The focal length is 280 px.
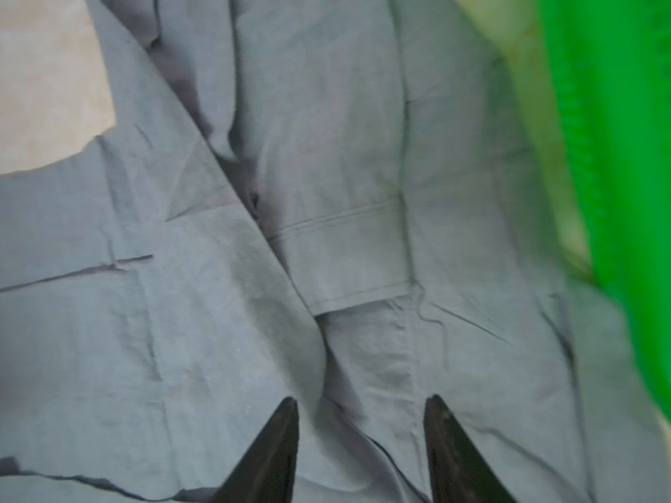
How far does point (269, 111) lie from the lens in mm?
192

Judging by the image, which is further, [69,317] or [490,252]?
[69,317]

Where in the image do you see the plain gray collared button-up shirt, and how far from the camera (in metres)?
[263,305], 0.176 metres

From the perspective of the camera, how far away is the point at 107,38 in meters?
0.228

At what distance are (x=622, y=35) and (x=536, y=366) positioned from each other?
15.6 cm

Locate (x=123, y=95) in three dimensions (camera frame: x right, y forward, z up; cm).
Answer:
(-15.3, 21.9, 10.6)

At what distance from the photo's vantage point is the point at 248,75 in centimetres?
19.5

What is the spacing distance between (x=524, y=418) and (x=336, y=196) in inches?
6.78

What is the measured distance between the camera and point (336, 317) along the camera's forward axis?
188mm

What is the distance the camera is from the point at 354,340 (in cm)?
18.6

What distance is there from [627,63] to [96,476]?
406 mm

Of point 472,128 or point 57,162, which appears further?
point 57,162

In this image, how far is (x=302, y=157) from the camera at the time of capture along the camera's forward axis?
0.187 metres

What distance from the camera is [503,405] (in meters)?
0.164

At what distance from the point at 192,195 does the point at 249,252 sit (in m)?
0.054

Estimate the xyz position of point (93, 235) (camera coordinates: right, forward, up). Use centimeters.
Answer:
(-19.4, 24.5, 1.2)

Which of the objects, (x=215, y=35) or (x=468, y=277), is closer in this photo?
(x=468, y=277)

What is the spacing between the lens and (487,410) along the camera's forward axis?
0.546ft
